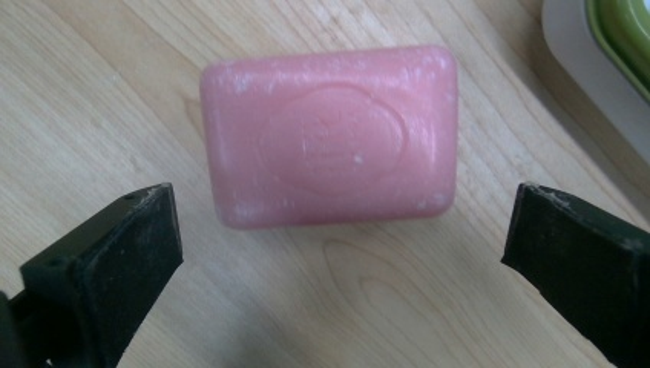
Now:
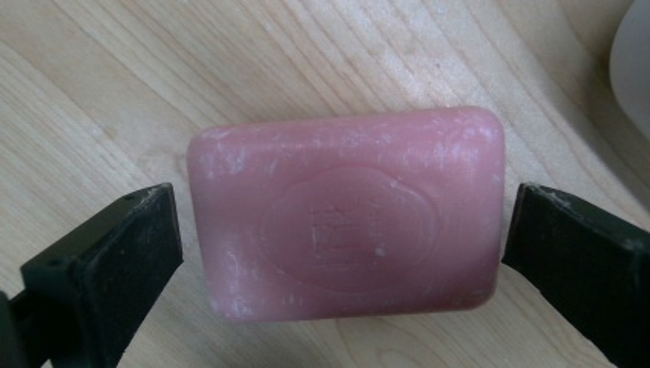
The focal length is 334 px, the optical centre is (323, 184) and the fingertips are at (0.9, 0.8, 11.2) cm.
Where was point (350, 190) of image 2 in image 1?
[333, 103]
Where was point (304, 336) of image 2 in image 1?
[294, 265]
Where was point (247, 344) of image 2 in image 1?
[243, 273]
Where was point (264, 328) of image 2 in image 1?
[259, 259]
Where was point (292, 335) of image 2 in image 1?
[283, 264]
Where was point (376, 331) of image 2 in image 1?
[357, 260]
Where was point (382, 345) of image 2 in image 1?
[363, 273]
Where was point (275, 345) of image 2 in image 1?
[268, 275]
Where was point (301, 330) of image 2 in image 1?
[291, 259]
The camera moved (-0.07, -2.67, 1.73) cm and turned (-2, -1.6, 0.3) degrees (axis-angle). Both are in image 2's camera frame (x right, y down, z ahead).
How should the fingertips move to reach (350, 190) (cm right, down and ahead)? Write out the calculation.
Match in image 1: (333, 103)
Lens distortion: small
Corrected for the turn = (333, 103) rotated by (2, 1.6, -0.3) degrees = (342, 90)
Shift in y = 90 − 190 = -100 px
Pixels from centre = 90 − 184 = -94 px
Depth = (focal length × move down − pixels from centre × move ahead) ÷ shift = (334 × (-2.67) − (-94) × 1.73) ÷ (-100) = (-891.78 − (-162.62)) ÷ (-100) = -729.16 ÷ (-100) = 7.3 cm
Right of the camera = (x − centre x) × depth ÷ focal length = (350 − 323) × 7.3 ÷ 334 = 0.6 cm
Down from the camera = (y − centre y) × depth ÷ focal length = (190 − 184) × 7.3 ÷ 334 = 0.1 cm
From the fingertips = (right, down, depth) − fingertips = (0.6, 0.1, 7.3) − (0.9, 0.8, 11.2) = (-0.3, -0.7, -3.9) cm
Would the fingertips close on that exact spot? no
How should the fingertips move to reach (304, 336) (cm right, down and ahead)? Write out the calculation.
Match in image 1: (294, 265)
Lens distortion: small
Corrected for the turn = (294, 265) rotated by (2, 1.6, -0.3) degrees = (304, 253)
Shift in y = 253 − 336 = -83 px
Pixels from centre = 253 − 184 = 69 px
Depth = (focal length × move down − pixels from centre × move ahead) ÷ shift = (334 × (-2.67) − 69 × 1.73) ÷ (-83) = (-891.78 − 119.37) ÷ (-83) = -1011.15 ÷ (-83) = 12.2 cm
Right of the camera = (x − centre x) × depth ÷ focal length = (304 − 323) × 12.2 ÷ 334 = -0.7 cm
Down from the camera = (y − centre y) × depth ÷ focal length = (336 − 184) × 12.2 ÷ 334 = 5.6 cm
From the fingertips = (right, down, depth) − fingertips = (-0.7, 5.6, 12.2) − (0.9, 0.8, 11.2) = (-1.6, 4.8, 1.0) cm
Would the fingertips close on that exact spot? no
